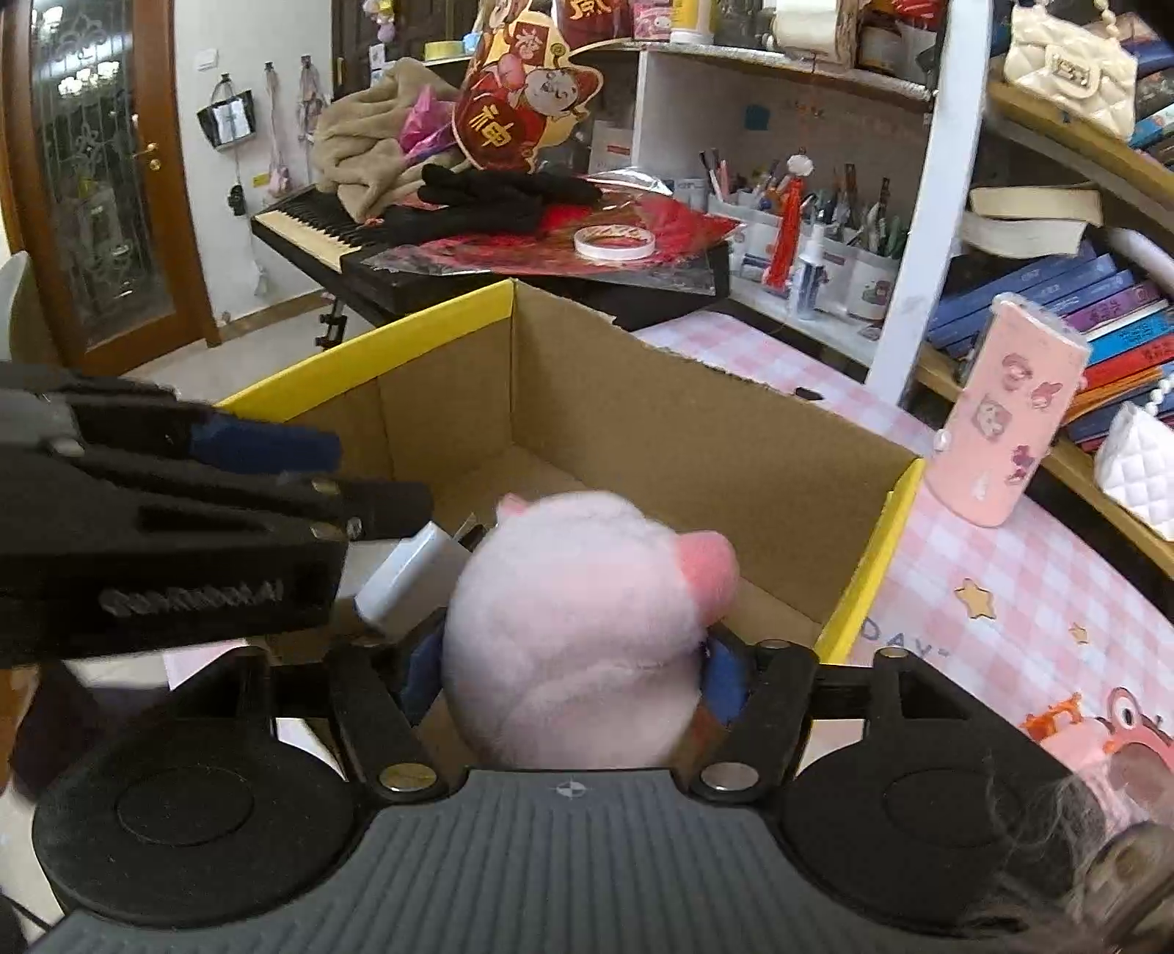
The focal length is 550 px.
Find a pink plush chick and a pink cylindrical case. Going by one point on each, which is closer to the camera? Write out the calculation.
Pink plush chick: pixel (580, 610), depth ≈ 10.3 cm
Pink cylindrical case: pixel (1000, 428), depth ≈ 28.7 cm
Depths: 10.3 < 28.7
Closer: pink plush chick
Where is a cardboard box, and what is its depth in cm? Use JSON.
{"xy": [503, 389], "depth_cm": 33.1}
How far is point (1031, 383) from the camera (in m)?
0.26
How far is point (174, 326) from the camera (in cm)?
192.6
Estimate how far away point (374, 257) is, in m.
0.52
